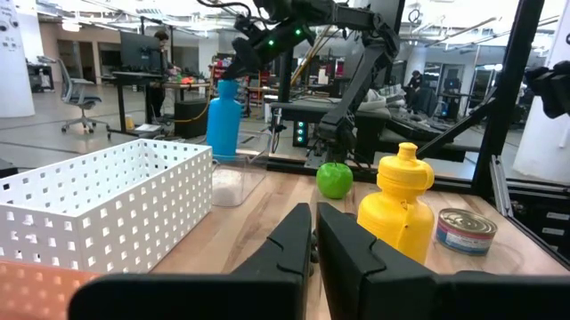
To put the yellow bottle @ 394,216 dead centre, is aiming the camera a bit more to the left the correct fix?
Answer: no
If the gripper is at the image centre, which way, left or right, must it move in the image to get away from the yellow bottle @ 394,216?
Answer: left
